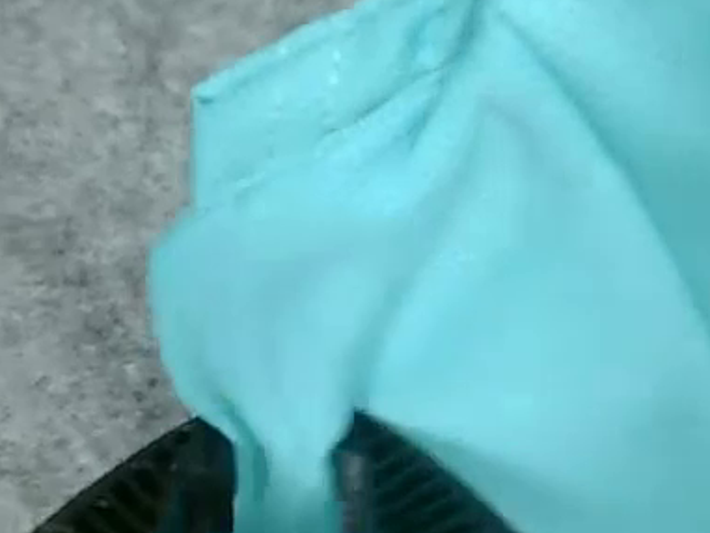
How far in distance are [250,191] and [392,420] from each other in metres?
0.037

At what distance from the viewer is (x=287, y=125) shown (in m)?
0.101

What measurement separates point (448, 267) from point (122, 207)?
43 millimetres

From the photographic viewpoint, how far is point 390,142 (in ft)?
0.331

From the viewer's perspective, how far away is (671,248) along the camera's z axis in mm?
103

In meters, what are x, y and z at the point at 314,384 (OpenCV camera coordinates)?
(-0.005, 0.016, 0.113)

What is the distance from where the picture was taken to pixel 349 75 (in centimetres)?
9.9

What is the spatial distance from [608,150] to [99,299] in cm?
6.8

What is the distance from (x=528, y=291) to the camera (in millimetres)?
107

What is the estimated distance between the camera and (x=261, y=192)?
0.340 feet

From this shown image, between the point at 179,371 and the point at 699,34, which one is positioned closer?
the point at 699,34

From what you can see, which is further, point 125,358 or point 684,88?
point 125,358

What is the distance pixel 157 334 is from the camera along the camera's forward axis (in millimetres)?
115

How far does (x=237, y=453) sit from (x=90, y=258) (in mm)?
34

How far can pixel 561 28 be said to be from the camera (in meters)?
0.095

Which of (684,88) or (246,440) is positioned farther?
(246,440)

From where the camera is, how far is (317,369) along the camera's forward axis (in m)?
0.112

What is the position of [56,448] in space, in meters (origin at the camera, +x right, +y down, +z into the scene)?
(-0.045, 0.027, 0.123)

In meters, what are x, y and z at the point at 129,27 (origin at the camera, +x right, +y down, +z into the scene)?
(-0.027, -0.028, 0.100)

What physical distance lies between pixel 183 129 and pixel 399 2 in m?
0.030
